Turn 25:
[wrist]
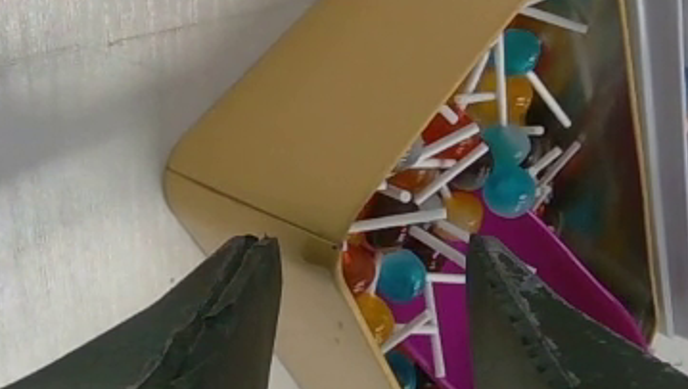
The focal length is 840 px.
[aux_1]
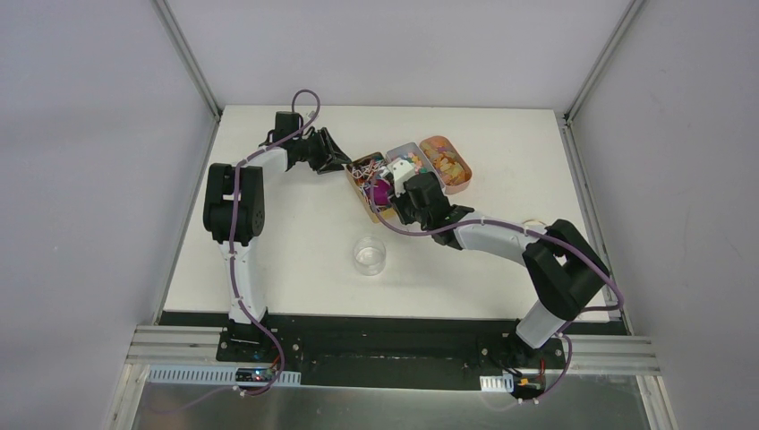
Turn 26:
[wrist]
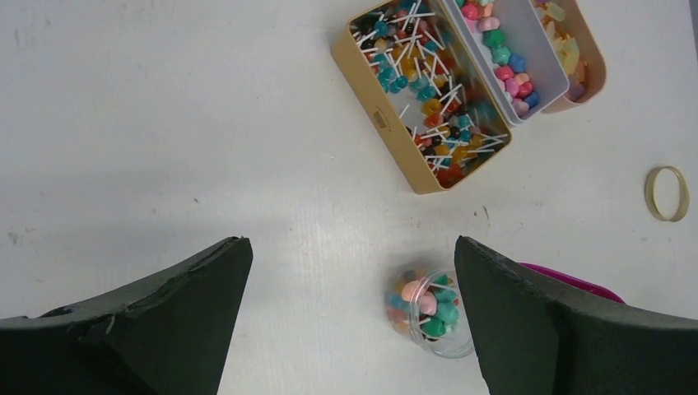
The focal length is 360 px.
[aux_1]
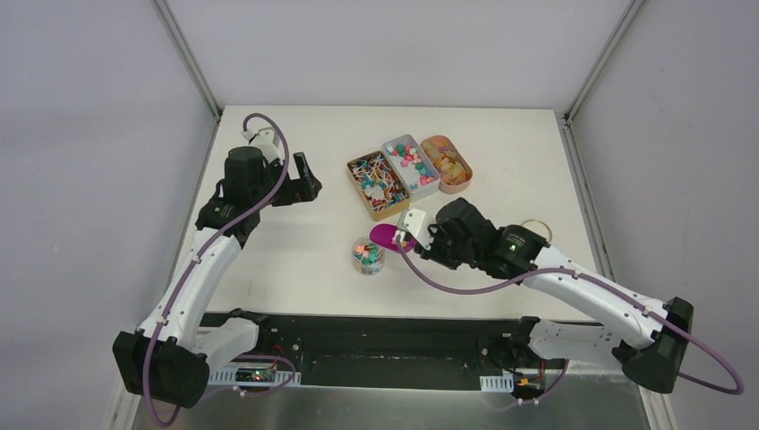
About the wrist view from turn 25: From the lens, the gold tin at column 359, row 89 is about 6.6 inches away.
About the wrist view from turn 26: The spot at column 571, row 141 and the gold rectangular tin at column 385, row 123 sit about 11.6 inches from each other.
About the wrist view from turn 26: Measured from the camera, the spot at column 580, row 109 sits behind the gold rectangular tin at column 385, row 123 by 5.3 inches.
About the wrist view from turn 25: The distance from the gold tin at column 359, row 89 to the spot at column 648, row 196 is 5.4 inches.
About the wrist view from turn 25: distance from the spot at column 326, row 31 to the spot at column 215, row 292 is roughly 3.5 inches
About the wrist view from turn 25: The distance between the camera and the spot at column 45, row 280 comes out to 6.5 inches.
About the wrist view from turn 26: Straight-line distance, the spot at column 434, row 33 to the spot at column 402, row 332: 12.8 inches.
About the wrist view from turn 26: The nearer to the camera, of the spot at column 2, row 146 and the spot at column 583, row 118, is the spot at column 2, row 146.
